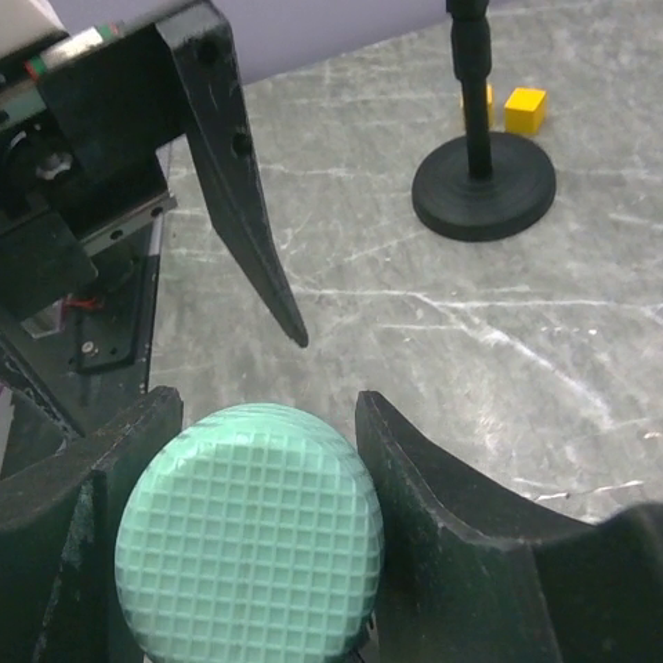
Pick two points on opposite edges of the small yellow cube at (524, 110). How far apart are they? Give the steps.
Actual size ≈ 3.6 cm
Edge pixels: (523, 133), (526, 88)
Size in pixels = √((526 − 523)² + (133 − 88)²) = 45 px
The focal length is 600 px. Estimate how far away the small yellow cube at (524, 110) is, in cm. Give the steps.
Depth = focal length × actual size / size in pixels = 600 × 3.6 / 45 = 48.0 cm
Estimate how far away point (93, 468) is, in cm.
9.1
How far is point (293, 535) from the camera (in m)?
0.086
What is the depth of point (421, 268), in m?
0.456
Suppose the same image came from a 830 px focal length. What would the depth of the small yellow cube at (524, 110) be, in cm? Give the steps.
Depth = focal length × actual size / size in pixels = 830 × 3.6 / 45 = 66.4 cm
